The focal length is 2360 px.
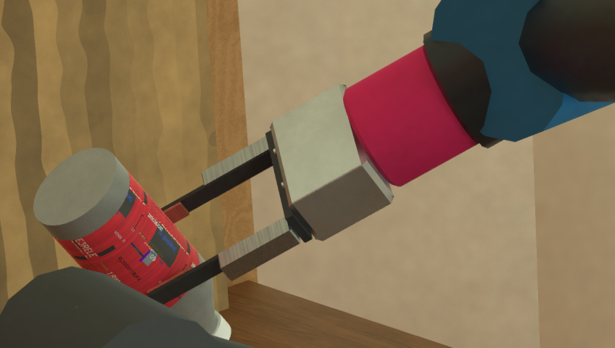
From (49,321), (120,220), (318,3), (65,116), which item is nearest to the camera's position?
(49,321)

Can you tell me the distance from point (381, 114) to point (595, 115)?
803mm

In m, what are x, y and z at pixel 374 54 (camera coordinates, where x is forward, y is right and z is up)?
(3.875, 0.110, 0.197)

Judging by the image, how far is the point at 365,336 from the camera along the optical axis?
2.16 m

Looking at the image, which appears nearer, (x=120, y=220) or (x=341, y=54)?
(x=120, y=220)

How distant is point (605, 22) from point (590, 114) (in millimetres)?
953

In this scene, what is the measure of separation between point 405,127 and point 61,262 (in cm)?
74.2

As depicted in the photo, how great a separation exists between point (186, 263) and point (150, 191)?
67.8cm

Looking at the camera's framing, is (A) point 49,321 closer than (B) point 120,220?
Yes

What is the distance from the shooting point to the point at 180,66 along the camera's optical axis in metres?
2.15

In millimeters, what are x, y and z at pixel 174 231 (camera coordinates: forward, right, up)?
(1482, -84, -36)

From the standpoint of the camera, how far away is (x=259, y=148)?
1505 millimetres

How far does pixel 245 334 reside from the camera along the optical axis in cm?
218.0

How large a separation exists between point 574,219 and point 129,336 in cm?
148.8

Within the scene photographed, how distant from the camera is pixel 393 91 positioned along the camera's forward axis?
4.686ft

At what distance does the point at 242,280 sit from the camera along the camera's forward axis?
2317 mm

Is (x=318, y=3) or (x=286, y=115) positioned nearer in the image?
(x=286, y=115)

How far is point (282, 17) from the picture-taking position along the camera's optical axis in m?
3.89

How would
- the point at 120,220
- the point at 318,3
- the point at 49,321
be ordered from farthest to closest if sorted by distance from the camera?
the point at 318,3 → the point at 120,220 → the point at 49,321

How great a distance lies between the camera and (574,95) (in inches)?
53.74

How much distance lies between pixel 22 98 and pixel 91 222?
629mm

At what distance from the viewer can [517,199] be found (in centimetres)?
389.4

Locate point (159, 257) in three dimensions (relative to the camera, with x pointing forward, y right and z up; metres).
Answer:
(1.465, -0.092, -0.052)
